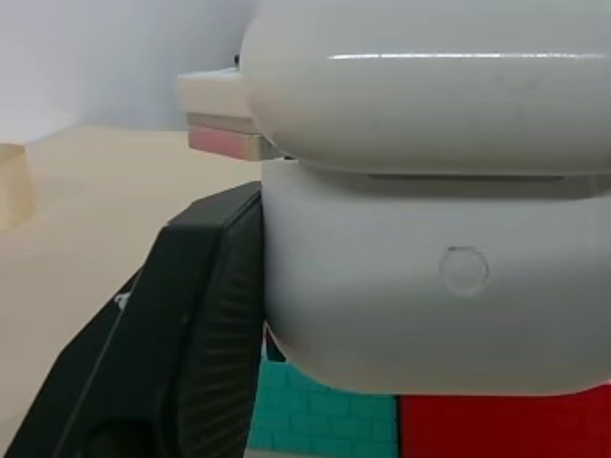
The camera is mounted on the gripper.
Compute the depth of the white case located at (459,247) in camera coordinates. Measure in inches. 3.2 in
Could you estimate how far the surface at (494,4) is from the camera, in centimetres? 7.5 cm
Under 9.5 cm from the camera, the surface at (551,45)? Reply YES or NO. YES
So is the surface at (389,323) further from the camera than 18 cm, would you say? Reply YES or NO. NO
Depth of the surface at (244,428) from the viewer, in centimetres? 8.4 cm
